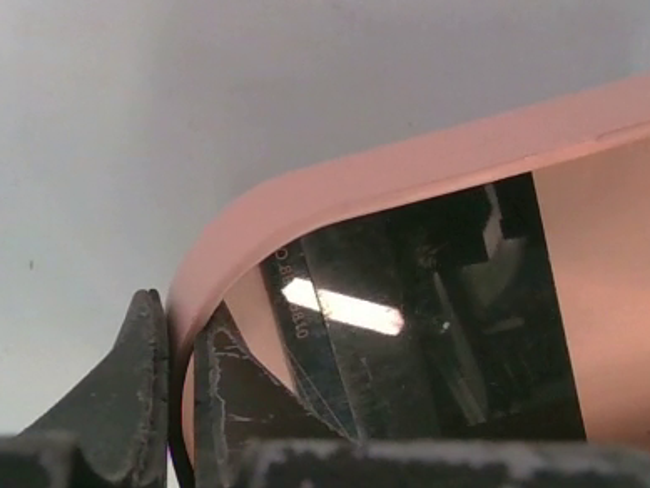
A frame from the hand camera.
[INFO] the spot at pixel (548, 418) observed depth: 189 millimetres
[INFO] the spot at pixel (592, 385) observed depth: 191 millimetres
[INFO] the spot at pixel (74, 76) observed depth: 204 millimetres
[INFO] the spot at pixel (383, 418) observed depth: 173 millimetres
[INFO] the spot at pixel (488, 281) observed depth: 173 millimetres
